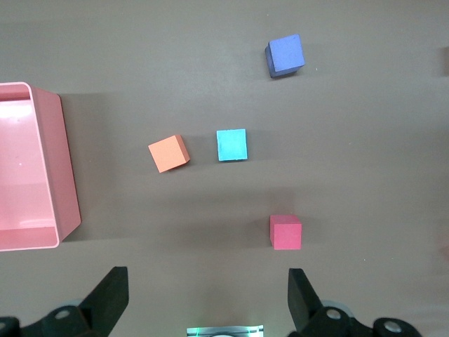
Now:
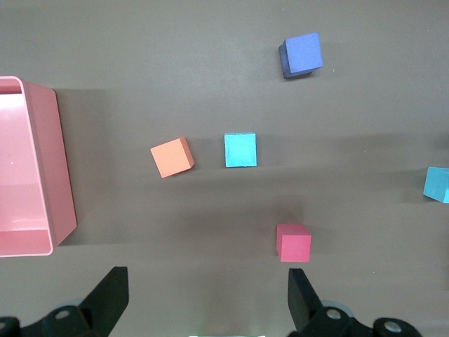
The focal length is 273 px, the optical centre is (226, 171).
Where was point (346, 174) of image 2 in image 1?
[333, 166]
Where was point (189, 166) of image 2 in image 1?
[185, 161]
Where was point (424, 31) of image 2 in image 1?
[398, 31]
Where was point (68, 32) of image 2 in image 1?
[71, 42]
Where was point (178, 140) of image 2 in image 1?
[174, 137]
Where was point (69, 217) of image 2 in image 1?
[73, 213]
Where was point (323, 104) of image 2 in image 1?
[308, 101]
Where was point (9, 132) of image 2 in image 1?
[18, 135]
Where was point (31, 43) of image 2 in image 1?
[38, 53]
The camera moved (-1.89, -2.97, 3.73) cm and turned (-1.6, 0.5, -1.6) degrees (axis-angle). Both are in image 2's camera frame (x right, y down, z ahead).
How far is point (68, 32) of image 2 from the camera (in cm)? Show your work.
Same point in image 1: (71, 42)
Lens distortion: small
Corrected for the turn = (71, 42) rotated by (1.6, -0.5, 1.6) degrees = (69, 27)
Disparity in y = 27 - 32 = -5 px, too small to triangulate
Depth: about 52.3 cm
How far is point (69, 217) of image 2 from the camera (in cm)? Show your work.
Same point in image 1: (73, 213)
Lens distortion: small
Corrected for the turn = (73, 213) rotated by (1.6, -0.5, 1.6) degrees = (69, 201)
Disparity in y = 201 - 217 = -16 px
Pixels from centre = 201 - 171 = 30 px
Depth = (focal length * move down - pixels from centre * move ahead) / disparity = (273 * (-2.97) - 30 * 3.73) / (-16) = (-810.81 - 111.9) / (-16) = -922.71 / (-16) = 57.7 cm
